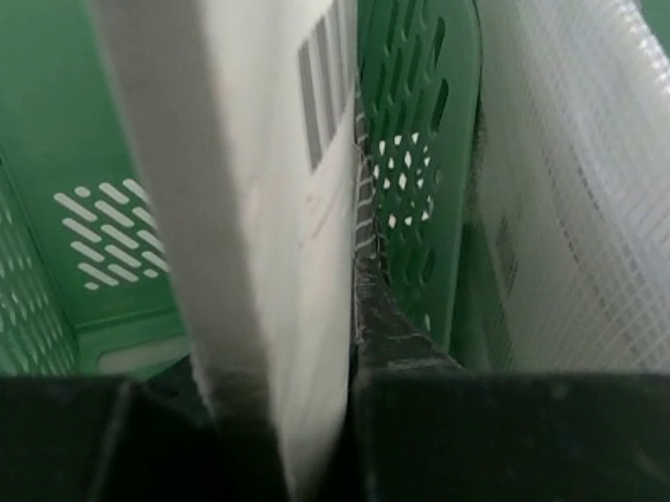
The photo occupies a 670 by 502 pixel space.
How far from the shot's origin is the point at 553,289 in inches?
6.10

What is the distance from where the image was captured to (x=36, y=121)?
0.27 metres

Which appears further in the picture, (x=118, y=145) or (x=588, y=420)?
(x=118, y=145)

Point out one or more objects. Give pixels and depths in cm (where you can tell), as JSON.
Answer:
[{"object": "rack", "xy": [2, 125], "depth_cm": 26.0}, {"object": "translucent mesh pouch", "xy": [590, 175]}, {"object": "barcode", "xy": [326, 78]}]

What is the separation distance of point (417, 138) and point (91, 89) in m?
0.13

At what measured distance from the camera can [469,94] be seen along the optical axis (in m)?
0.20

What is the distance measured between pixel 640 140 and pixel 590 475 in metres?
0.09

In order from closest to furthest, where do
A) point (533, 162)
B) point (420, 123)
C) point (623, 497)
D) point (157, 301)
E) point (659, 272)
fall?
point (623, 497)
point (659, 272)
point (533, 162)
point (420, 123)
point (157, 301)

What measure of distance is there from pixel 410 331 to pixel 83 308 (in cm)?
31.9

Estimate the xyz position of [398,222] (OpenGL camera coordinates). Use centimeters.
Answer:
(2.8, 1.3, -28.4)

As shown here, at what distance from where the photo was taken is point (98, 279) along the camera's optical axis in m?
0.36

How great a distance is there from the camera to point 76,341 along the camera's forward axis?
1.293 ft

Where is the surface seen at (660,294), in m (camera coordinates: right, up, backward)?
(0.053, -0.007, -0.106)

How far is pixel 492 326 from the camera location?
0.702ft

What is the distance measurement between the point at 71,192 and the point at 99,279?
7.4cm

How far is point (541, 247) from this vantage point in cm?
16.1

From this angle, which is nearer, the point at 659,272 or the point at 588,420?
the point at 588,420

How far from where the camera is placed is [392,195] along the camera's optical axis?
0.939ft
